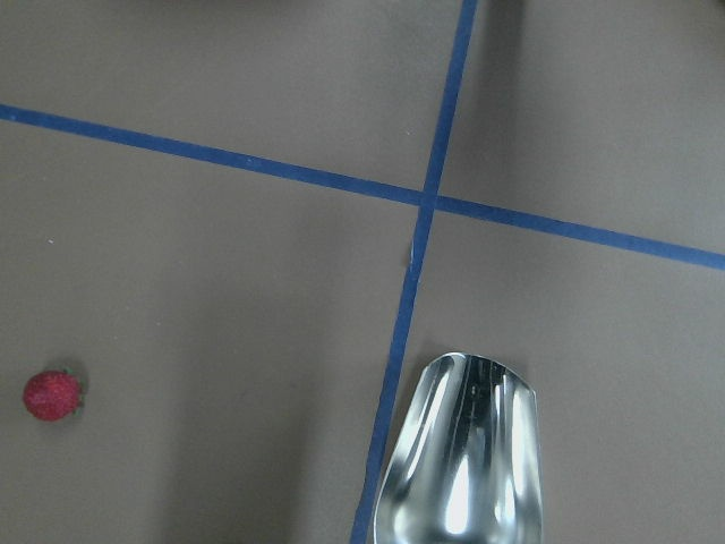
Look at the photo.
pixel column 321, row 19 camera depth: 361 mm
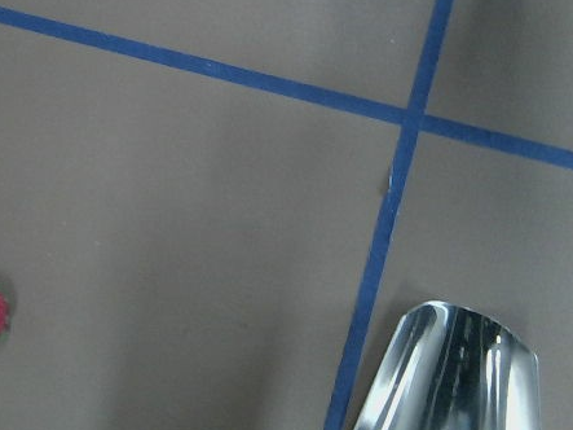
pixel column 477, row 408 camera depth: 341 mm
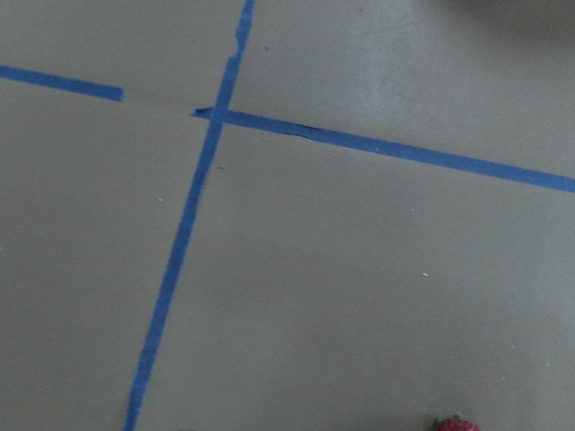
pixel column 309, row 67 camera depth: 298 mm
